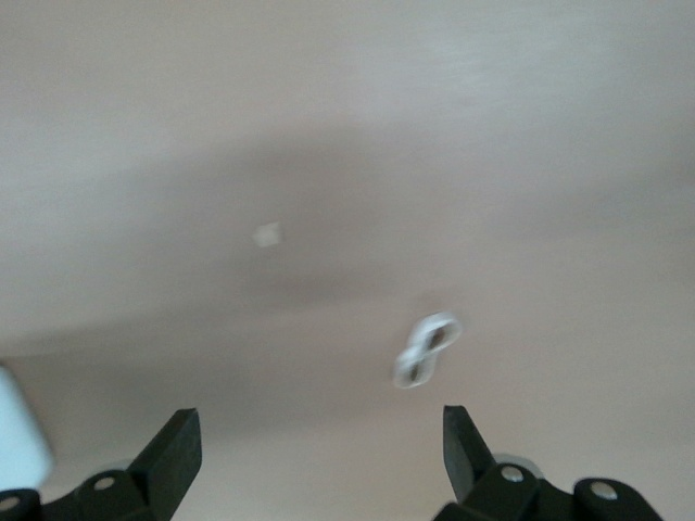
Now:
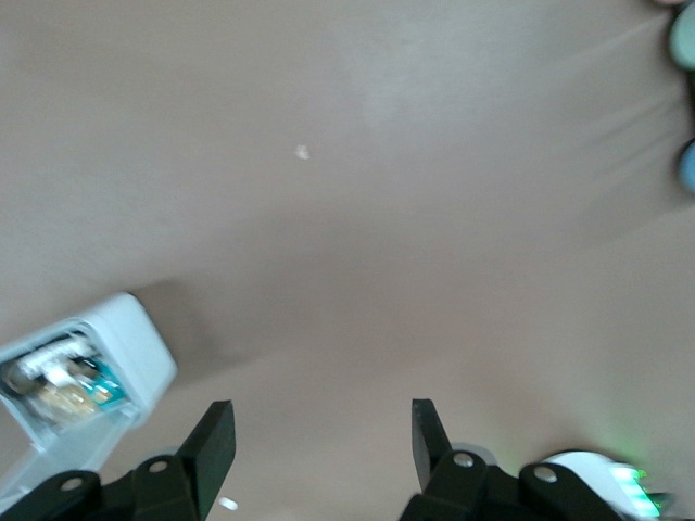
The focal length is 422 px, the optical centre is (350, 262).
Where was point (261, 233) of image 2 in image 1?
[192, 331]
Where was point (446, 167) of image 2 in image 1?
[477, 301]
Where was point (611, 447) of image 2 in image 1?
out of view
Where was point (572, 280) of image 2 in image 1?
[613, 476]
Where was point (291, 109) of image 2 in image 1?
[263, 171]
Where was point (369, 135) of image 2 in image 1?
[374, 233]
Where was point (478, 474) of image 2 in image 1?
on the gripper
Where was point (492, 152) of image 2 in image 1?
[549, 294]
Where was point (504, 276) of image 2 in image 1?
[520, 451]
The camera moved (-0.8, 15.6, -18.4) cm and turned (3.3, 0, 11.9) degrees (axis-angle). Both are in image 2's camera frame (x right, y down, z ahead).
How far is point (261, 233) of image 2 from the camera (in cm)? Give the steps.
Same point in image 1: (192, 331)
Lens distortion: small
Corrected for the turn = (192, 331) rotated by (-3.3, 0, -11.9) degrees = (210, 388)
Shift in y = 388 − 233 = 155 px
Pixels from centre = 388 − 262 = 126 px
Depth = (focal length × move down − pixels from centre × move ahead) ÷ shift = (422 × 15.6 − 126 × (-18.4)) ÷ 155 = (6583.2 − (-2318.4)) ÷ 155 = 8901.6 ÷ 155 = 57.4 cm
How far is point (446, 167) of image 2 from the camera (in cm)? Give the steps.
Same point in image 1: (477, 301)
Lens distortion: small
Corrected for the turn = (477, 301) rotated by (-3.3, 0, -11.9) degrees = (486, 298)
Shift in y = 298 − 167 = 131 px
Pixels from centre = 298 − 262 = 36 px
Depth = (focal length × move down − pixels from centre × move ahead) ÷ shift = (422 × 15.6 − 36 × (-18.4)) ÷ 131 = (6583.2 − (-662.4)) ÷ 131 = 7245.6 ÷ 131 = 55.3 cm
